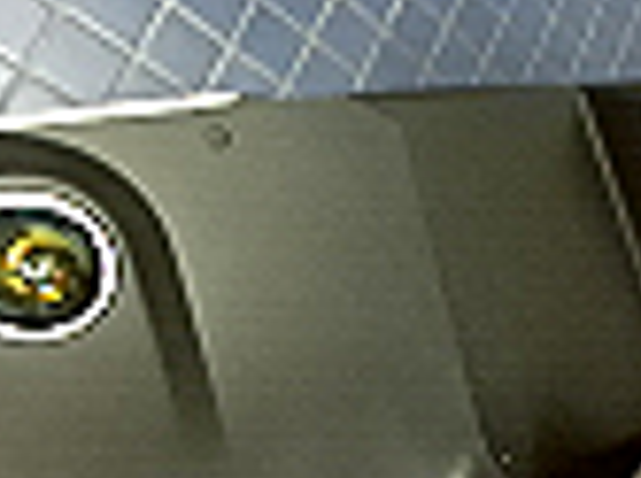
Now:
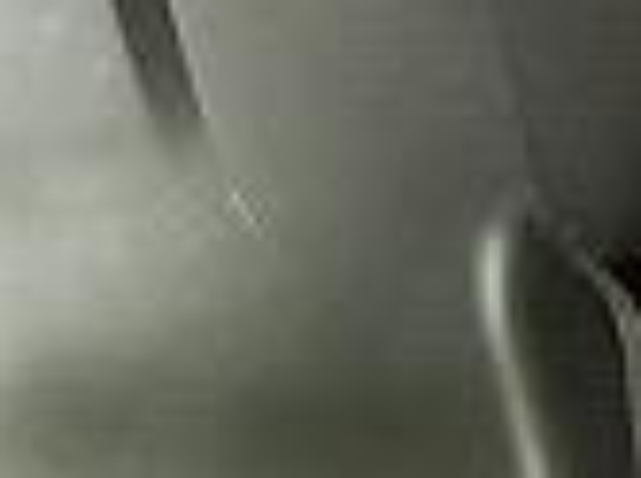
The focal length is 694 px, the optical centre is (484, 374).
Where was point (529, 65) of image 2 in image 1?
[466, 325]
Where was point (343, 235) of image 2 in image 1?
out of view
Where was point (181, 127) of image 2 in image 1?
[207, 443]
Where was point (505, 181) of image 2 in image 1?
[457, 443]
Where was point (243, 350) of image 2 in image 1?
out of view
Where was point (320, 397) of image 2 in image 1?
out of view
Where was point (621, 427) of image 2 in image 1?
out of view
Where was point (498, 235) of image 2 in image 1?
out of view
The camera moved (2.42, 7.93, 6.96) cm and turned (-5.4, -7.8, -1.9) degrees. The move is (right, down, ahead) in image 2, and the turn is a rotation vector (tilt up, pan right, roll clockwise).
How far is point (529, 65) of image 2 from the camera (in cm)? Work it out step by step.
In image 1: (466, 325)
Lens distortion: small
Without the rotation = (466, 325) rotated by (5.4, 7.8, 1.9) degrees = (564, 259)
Shift in y = 259 − 65 = 194 px
Pixels from centre = 259 − 374 = -115 px
Depth = (focal length × move down − pixels from centre × move ahead) / shift = (694 × 7.93 − (-115) × 6.96) / 194 = (5503.42 − (-800.4)) / 194 = 6303.82 / 194 = 32.5 cm
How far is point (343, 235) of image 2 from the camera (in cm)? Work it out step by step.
In image 1: out of view, so can't triangulate
Depth by eye ≈ 24.9 cm
